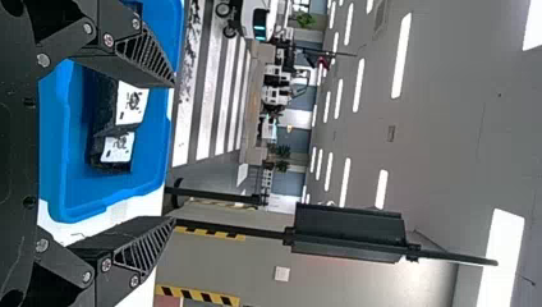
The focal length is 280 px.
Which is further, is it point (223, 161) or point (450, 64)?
point (223, 161)

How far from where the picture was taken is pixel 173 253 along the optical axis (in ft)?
8.288

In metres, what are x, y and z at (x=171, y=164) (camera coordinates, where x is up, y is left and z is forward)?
(-0.113, 0.947, 2.635)

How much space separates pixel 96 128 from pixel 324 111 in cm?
901.3

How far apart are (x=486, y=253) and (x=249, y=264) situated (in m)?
1.931

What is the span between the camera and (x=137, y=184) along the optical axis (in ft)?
1.404

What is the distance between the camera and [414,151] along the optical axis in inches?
141.46

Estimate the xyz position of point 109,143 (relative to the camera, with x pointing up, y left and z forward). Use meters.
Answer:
(0.012, 0.234, 0.397)

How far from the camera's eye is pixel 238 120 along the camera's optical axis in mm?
5973

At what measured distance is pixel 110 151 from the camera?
405 millimetres

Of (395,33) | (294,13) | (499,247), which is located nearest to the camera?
(499,247)

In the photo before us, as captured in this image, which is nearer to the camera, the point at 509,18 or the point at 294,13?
the point at 509,18

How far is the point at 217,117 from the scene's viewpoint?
13.575 feet

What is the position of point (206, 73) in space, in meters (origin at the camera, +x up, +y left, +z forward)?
(0.948, 0.778, 3.314)

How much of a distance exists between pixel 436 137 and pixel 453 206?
0.854 meters

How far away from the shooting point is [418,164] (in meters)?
3.446

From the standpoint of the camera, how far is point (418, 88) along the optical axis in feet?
12.203

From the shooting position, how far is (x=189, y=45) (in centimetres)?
269.3

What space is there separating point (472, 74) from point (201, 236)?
3003 mm

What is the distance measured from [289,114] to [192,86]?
23.241 ft

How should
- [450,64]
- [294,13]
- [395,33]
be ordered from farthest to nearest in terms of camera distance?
[294,13], [395,33], [450,64]

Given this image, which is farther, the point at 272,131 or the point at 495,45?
the point at 272,131

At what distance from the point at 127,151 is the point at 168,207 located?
2.476m
